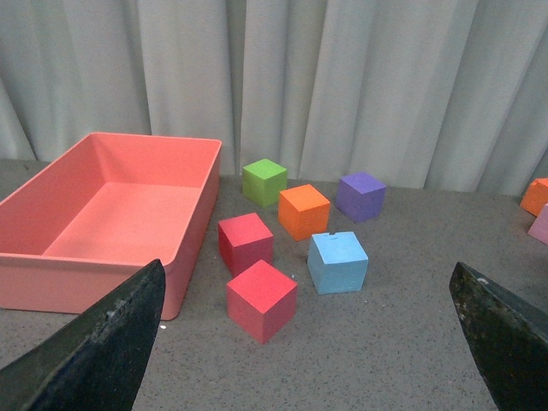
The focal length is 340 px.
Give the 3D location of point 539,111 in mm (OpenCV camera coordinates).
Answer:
(501, -187, 639)

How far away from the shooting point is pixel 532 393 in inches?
2.85

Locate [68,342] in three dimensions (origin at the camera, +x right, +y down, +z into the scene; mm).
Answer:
(-40, 26, 66)

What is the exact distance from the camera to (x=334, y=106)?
0.63 m

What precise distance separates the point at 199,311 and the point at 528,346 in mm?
400

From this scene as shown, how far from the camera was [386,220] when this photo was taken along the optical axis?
2.034 ft

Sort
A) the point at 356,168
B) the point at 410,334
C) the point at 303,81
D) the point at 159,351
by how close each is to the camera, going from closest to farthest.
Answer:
the point at 159,351 < the point at 410,334 < the point at 303,81 < the point at 356,168

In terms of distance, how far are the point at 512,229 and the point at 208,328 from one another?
56.4cm

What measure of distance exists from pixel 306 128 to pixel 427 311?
387mm

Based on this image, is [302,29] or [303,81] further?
[303,81]

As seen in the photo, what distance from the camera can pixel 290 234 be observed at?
1.865ft

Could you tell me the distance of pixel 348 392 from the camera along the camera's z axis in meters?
0.35

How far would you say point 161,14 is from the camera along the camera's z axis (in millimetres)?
574

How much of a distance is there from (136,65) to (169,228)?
32.9 centimetres

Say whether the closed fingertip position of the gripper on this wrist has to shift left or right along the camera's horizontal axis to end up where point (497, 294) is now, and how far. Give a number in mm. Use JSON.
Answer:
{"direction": "right", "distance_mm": 44}

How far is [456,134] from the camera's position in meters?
0.67

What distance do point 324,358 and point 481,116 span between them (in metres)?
0.54

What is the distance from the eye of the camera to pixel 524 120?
2.148 ft

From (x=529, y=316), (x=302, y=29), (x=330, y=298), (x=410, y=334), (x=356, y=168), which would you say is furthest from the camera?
(x=356, y=168)

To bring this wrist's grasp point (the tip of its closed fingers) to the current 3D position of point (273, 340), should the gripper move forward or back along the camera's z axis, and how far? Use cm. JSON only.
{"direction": "forward", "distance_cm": 30.0}

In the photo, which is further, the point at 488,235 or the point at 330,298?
the point at 488,235

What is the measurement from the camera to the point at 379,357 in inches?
15.35

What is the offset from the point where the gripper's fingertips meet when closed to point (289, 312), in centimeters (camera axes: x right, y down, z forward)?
(1.0, 10.5, 31.2)

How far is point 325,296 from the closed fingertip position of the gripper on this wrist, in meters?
0.38

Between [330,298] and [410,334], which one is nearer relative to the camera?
[410,334]

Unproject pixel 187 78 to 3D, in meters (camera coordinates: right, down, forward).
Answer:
(-0.158, -0.245, 0.630)

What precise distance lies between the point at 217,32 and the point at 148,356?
1.996 feet
